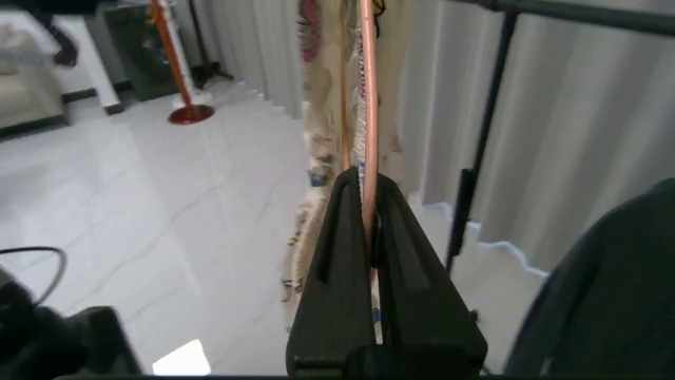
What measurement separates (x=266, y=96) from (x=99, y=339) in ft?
9.43

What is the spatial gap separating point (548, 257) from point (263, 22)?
244.3cm

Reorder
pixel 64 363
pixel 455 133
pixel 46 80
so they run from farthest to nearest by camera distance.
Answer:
pixel 46 80, pixel 455 133, pixel 64 363

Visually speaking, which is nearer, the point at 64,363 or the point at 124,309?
the point at 64,363

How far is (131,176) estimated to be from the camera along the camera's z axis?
7.569ft

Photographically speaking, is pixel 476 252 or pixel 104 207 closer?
pixel 476 252

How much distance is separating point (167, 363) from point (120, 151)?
1.97 meters

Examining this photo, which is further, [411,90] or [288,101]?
[288,101]

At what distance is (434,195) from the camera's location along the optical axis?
5.889 feet

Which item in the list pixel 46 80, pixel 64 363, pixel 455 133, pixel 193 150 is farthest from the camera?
pixel 46 80

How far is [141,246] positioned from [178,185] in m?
0.53

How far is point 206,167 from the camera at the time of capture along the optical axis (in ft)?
7.59

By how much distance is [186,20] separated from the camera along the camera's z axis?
132.86 inches

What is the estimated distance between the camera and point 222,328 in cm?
133.4

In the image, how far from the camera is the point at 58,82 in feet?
10.85

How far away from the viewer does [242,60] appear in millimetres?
3264

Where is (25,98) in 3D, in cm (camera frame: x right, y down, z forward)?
(-262.4, -77.1, 284.2)

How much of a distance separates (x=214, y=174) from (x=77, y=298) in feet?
3.28

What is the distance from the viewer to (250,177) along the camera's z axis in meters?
2.16

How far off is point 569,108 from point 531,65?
188 mm

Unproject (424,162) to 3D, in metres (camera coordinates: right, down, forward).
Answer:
(0.449, -0.140, 1.718)

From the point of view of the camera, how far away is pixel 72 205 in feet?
6.92

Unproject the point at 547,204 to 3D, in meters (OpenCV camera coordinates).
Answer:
(0.824, 0.056, 1.307)
